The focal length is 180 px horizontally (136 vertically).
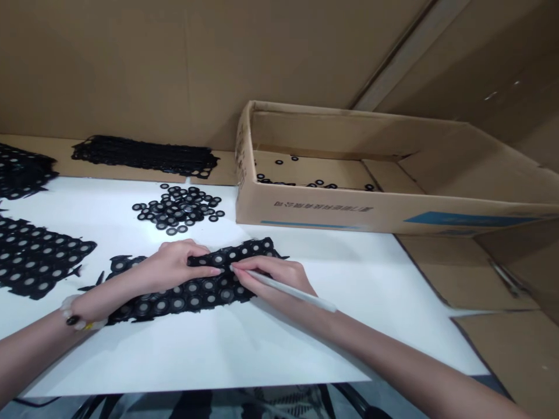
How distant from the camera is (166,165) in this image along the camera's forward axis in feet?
1.23

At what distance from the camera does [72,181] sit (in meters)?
0.27

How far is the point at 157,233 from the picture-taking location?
10.76 inches

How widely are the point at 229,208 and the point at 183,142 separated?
0.946 ft

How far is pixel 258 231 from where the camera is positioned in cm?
34.7

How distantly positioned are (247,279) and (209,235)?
0.12 meters

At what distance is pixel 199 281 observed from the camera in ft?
0.78

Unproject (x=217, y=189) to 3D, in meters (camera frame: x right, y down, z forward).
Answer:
(-0.135, -0.058, 0.382)

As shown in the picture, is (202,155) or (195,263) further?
(202,155)

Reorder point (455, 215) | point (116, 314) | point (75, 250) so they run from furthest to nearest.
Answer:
1. point (455, 215)
2. point (75, 250)
3. point (116, 314)

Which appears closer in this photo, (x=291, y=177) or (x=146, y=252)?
(x=146, y=252)

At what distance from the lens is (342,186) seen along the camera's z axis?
0.50m

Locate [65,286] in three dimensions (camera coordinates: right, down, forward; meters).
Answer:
(-0.285, 0.141, 0.179)

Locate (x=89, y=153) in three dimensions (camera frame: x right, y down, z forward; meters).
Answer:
(-0.424, -0.173, 0.312)

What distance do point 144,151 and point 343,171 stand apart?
50.2 centimetres

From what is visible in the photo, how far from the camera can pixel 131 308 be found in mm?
196

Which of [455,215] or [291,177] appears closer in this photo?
[455,215]

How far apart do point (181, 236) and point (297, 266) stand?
0.649 feet

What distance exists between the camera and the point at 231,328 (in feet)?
0.76

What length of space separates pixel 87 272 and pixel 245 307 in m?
0.24

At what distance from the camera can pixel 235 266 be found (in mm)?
244

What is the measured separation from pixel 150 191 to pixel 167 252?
0.21 m

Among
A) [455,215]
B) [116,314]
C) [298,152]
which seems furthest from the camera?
[298,152]
